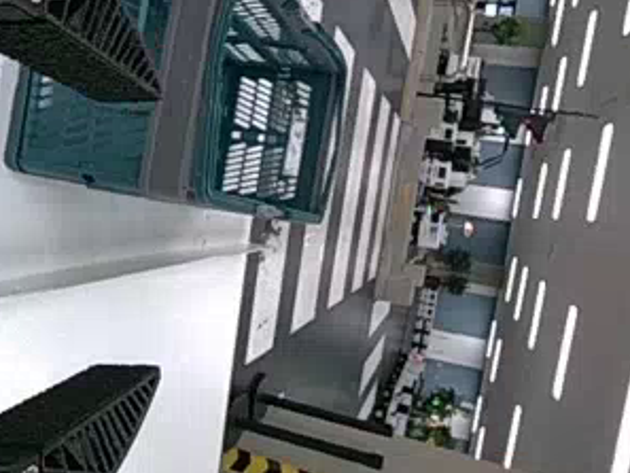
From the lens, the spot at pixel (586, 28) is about 8.13 m away.
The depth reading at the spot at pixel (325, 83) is 0.57 m.
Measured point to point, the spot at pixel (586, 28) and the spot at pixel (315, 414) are 8.75 m apart.
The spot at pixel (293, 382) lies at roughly 3.74 m from the camera.
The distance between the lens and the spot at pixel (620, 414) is 3.92 m.
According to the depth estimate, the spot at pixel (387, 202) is 6.52 m from the camera.
